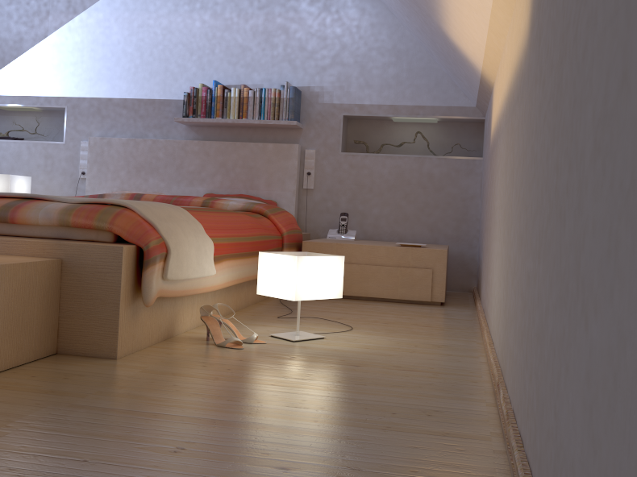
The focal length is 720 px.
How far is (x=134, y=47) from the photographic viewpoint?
18.0ft

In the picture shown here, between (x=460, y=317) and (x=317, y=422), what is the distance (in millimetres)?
2143

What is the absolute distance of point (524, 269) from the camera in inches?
63.6

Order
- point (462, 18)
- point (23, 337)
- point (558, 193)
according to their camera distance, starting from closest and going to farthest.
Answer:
1. point (558, 193)
2. point (23, 337)
3. point (462, 18)

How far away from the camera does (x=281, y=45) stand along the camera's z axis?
5254 mm

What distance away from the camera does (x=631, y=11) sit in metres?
0.68

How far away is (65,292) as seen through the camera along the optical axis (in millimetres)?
2307

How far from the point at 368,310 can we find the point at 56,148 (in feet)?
10.4

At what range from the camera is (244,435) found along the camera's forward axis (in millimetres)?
1581

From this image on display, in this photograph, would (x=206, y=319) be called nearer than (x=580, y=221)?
No

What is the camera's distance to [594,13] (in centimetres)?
88

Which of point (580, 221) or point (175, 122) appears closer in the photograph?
point (580, 221)

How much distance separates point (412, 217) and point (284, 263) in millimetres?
2522

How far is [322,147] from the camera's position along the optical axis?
205 inches

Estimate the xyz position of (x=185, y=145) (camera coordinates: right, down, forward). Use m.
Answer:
(-0.99, -0.69, 5.30)

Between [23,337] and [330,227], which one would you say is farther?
[330,227]

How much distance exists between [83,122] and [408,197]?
260 cm

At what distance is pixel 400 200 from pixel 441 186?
12.1 inches

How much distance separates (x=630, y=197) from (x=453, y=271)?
446cm

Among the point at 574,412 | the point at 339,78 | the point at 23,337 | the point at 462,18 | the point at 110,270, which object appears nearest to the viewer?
the point at 574,412

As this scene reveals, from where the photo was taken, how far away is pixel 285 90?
16.6 ft

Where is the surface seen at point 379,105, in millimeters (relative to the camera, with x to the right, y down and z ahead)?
(439, -958, 5123)

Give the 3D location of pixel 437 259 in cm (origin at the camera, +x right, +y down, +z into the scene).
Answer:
(69, 12, 414)
